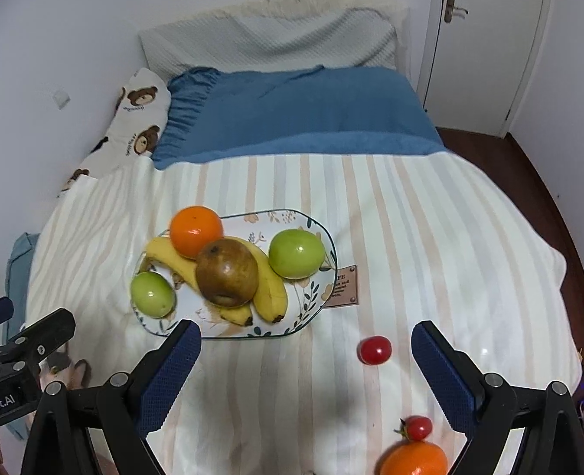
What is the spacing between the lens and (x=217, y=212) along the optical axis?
370 millimetres

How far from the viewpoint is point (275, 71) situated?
4.250ft

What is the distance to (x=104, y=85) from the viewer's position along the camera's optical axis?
37.28 inches

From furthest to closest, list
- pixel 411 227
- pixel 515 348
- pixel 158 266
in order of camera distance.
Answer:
pixel 158 266, pixel 411 227, pixel 515 348

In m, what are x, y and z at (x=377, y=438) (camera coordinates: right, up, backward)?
(0.075, -0.180, -0.182)

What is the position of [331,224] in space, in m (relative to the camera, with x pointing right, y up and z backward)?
(0.048, 0.017, -0.330)

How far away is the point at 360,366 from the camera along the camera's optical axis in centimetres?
22.5

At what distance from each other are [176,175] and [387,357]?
390 millimetres

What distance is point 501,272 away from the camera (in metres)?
0.221

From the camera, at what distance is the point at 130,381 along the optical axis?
6.3cm

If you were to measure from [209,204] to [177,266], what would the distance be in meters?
0.120

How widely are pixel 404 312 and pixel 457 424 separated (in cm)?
19.5

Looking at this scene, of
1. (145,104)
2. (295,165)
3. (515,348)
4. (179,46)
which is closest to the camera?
(515,348)

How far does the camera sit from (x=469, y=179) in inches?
12.31

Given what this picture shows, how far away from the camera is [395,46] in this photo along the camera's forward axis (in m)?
1.140

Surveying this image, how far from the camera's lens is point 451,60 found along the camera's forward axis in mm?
1203

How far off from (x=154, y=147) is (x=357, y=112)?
2.856 feet

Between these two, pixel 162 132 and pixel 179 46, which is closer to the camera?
pixel 162 132

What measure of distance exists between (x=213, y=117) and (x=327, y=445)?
1.209 meters

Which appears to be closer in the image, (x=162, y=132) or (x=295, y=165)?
(x=295, y=165)

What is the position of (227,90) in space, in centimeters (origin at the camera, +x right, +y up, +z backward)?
(-33.8, 75.4, -119.9)

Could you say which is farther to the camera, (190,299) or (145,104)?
(145,104)

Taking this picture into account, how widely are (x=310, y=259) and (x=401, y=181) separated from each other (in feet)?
0.619
